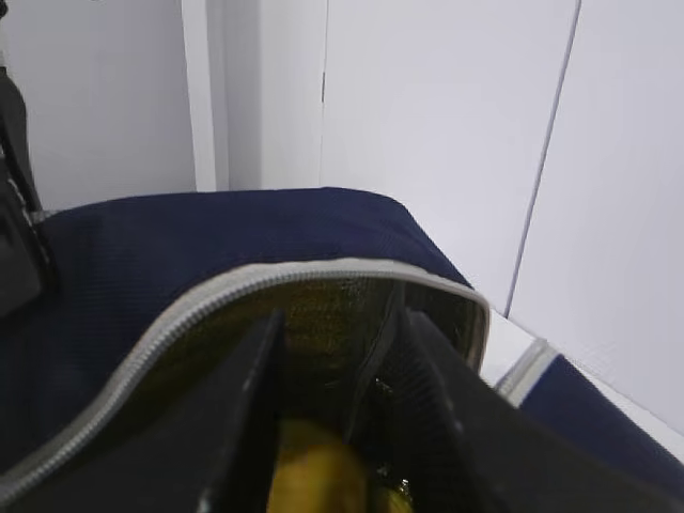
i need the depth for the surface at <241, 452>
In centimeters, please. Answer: Approximately 7.5 centimeters.
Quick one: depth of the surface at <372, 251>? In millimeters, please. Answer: Its depth is about 171 millimeters.
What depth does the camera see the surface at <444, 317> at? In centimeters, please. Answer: Roughly 22.3 centimeters from the viewpoint.
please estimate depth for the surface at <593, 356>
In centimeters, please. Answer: About 49.1 centimeters.
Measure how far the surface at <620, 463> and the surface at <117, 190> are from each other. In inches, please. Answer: Approximately 40.4 inches.
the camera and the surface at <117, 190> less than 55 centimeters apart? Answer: no
